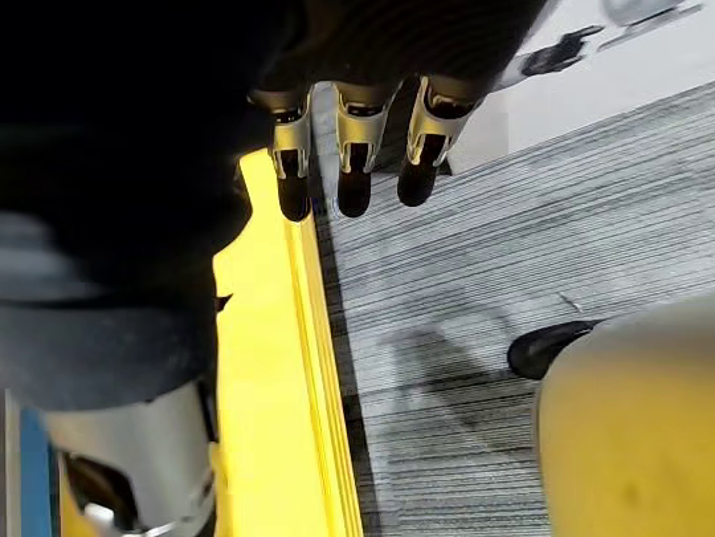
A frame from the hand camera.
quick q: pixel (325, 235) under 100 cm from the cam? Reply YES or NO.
YES.

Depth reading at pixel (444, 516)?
Roughly 55 cm.

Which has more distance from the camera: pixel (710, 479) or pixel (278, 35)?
Pixel (710, 479).

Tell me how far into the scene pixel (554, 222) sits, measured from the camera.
Roughly 56 cm.

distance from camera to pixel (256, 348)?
Roughly 47 cm.

